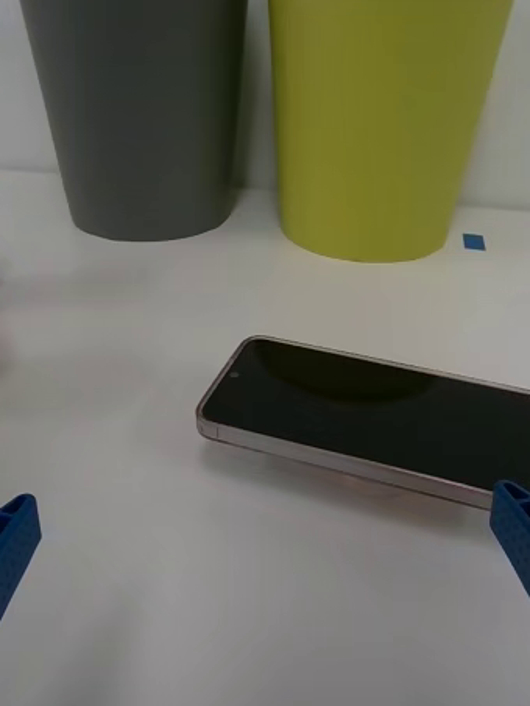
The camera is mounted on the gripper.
Camera distance of the phone at pixel (381, 416)? Roughly is fine.
=> 11 inches.
How far does the camera sit from the spot at (176, 535)? Roughly is fine.
=> 11 inches.
Distance of the spot at (234, 660) from the lens? Roughly is fine.
=> 9 inches.
Which of the spot at (370, 130) or the spot at (289, 596) is the shorter distance from the camera?
=> The spot at (289, 596).
Can you tell how far the spot at (340, 413) is from the camera? Roughly is fine.
=> 11 inches.
Can you tell how far the spot at (512, 505) is from the camera? Roughly is fine.
=> 5 inches.
How far is the spot at (234, 660) to the phone at pixel (381, 416)? Roughly is fine.
=> 5 inches.
How far away from the viewer does the spot at (303, 147) sit? Roughly is fine.
=> 19 inches.
